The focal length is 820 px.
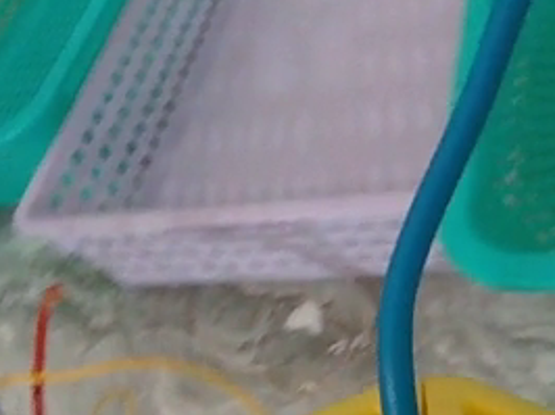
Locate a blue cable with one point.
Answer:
(466, 130)

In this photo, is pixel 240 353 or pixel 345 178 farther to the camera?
pixel 345 178

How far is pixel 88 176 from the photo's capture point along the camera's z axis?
47.9cm

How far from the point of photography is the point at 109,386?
1.515 ft

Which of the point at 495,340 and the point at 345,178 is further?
the point at 345,178

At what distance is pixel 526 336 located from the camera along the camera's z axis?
14.13 inches

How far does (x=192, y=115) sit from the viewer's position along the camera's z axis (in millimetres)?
556

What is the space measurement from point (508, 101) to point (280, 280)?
167 mm

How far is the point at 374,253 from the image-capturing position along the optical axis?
388mm

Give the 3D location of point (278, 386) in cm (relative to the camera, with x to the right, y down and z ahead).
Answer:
(0.2, 8.5, 40.9)

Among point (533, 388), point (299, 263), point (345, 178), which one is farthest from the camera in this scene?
point (345, 178)

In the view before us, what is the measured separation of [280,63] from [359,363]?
0.755ft

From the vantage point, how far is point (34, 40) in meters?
0.714

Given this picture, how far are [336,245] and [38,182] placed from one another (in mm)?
167

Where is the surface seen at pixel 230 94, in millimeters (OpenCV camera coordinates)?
(-30, -76, 551)

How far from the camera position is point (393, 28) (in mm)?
513

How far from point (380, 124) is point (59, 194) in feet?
0.586

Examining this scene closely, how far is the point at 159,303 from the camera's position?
47.9cm
